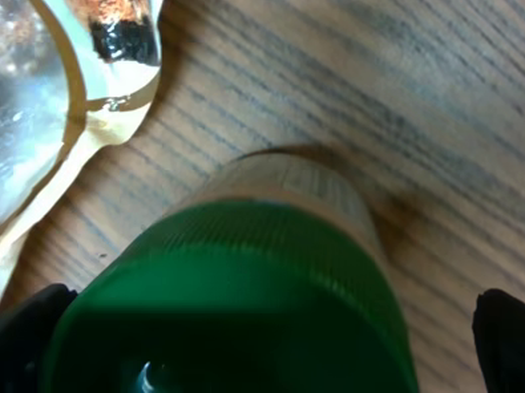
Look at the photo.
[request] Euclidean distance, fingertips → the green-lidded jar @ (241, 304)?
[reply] Close to 1.3in.
